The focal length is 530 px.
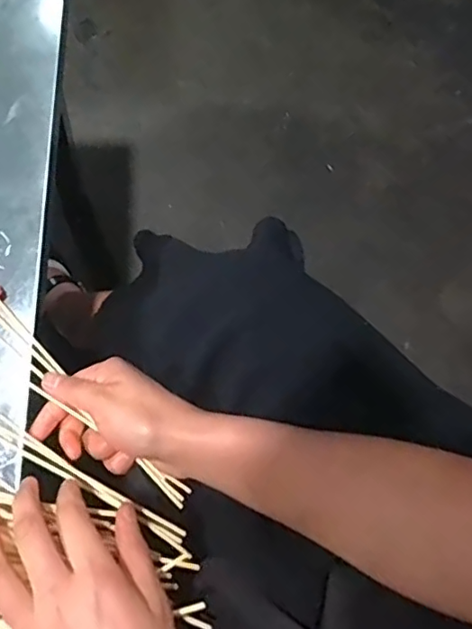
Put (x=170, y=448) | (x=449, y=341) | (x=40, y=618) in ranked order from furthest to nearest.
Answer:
1. (x=449, y=341)
2. (x=170, y=448)
3. (x=40, y=618)

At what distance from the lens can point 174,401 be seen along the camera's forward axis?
0.383 metres

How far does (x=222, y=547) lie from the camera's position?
43.9cm

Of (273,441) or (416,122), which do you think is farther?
(416,122)

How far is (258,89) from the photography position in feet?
3.837

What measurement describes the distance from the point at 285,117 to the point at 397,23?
0.394 meters

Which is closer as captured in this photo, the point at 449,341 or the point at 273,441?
the point at 273,441

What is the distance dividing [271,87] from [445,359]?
65.0 cm

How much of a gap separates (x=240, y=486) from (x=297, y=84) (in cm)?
99.9

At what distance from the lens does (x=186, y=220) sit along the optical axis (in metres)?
1.086

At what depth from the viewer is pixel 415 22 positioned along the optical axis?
4.007ft

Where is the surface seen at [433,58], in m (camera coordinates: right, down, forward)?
(0.464, -0.605, 1.209)

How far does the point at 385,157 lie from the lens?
1147mm

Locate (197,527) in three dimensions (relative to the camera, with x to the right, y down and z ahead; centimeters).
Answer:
(-3.3, 14.4, 44.3)

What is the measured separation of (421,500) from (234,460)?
10.5cm

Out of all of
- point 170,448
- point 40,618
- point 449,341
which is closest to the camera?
point 40,618

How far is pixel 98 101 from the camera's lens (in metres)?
1.039

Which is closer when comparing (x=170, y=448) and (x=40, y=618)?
(x=40, y=618)

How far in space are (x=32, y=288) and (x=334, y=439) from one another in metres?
0.241

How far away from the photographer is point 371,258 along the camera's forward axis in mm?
1105

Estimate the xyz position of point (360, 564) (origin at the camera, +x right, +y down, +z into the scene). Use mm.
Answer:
(67, 135, 380)

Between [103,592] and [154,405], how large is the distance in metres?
0.101

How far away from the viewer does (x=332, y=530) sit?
0.375 meters
